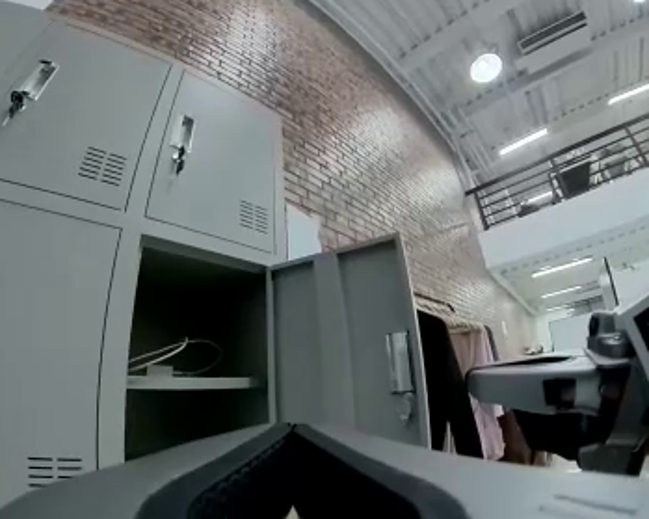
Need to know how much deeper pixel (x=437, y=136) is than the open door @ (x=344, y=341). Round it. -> Pixel (x=437, y=136) is 15 ft farther back.
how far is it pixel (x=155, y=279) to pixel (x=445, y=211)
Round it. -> That's roughly 11 ft.
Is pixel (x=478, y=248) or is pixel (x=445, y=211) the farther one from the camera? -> pixel (x=478, y=248)
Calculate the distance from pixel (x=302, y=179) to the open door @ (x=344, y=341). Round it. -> My estimate is 4 ft.
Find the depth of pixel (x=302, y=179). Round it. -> The depth is 5 ft.
